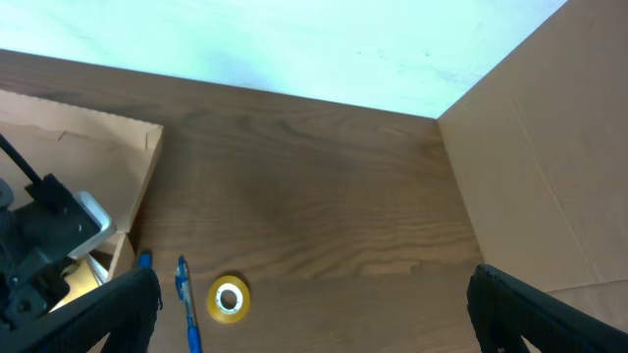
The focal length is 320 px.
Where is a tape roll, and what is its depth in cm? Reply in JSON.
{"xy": [226, 314], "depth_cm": 40.0}
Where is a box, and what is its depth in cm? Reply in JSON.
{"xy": [85, 145], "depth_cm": 44.8}
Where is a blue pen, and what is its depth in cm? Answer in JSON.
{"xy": [182, 279], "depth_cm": 41.0}
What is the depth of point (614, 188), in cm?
43.6
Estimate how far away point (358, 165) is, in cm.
61.0
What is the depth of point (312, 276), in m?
0.48
